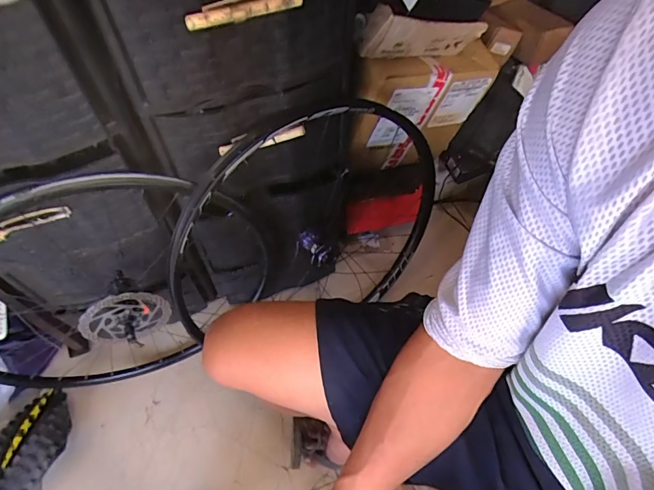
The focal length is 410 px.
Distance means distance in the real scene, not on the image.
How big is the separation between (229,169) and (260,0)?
219 millimetres

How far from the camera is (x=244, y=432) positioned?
0.913 metres

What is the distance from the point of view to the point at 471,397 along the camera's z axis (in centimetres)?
39.3

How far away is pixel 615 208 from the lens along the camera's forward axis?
0.717ft

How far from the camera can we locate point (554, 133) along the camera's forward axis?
0.790 feet

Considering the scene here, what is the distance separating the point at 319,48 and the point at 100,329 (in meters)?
0.605

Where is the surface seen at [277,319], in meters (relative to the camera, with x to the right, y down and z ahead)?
(-0.059, 0.087, 0.480)

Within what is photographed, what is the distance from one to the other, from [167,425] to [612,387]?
0.901 meters

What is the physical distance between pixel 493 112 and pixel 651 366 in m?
0.803

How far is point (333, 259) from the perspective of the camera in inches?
32.85

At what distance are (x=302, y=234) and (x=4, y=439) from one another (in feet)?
2.373

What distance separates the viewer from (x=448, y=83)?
2.601ft

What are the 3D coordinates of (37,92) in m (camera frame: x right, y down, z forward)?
(-0.335, -0.176, 0.457)

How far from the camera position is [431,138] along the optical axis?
945 millimetres

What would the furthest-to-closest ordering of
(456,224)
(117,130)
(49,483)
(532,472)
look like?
1. (456,224)
2. (49,483)
3. (117,130)
4. (532,472)

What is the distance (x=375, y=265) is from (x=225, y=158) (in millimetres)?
654

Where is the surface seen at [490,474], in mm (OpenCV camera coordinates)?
(170, 239, 442)

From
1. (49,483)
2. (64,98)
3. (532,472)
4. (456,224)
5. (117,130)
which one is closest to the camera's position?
(532,472)

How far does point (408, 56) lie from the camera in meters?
0.770

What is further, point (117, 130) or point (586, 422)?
point (117, 130)

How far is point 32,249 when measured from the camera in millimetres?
610

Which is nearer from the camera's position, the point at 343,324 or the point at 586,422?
the point at 586,422
